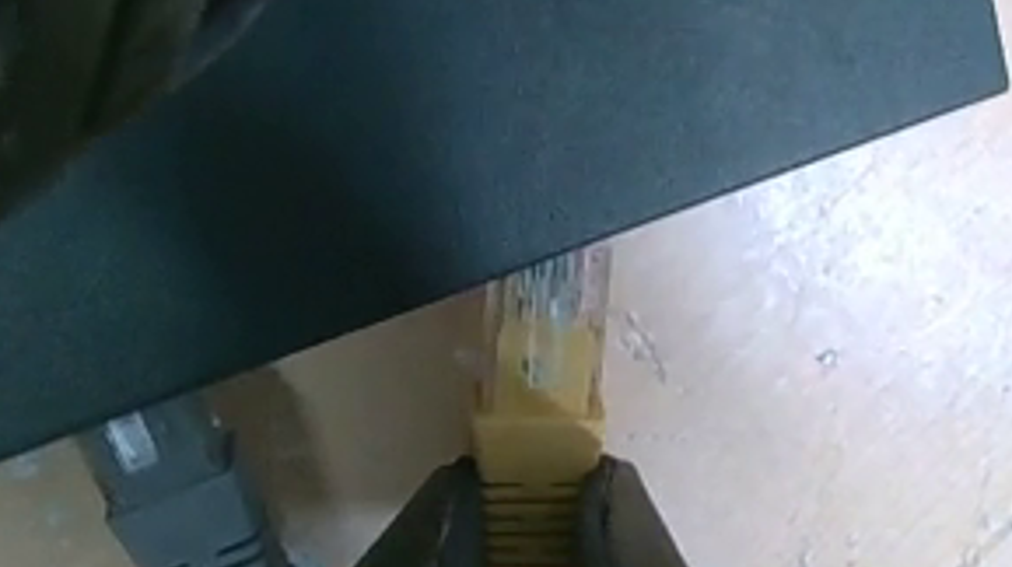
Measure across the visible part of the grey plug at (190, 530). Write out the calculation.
Physical size: about 1.3 cm
Edges: (134, 559), (253, 499)
Apparent size = sqrt((253 - 134)^2 + (559 - 499)^2) = 133 px
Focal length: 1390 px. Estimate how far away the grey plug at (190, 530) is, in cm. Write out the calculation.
Distance from the camera = focal length * physical size / apparent size = 1390 * 1.3 / 133 = 13.6 cm
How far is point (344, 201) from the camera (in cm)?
12.2
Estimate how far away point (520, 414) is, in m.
0.141
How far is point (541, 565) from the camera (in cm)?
14.4
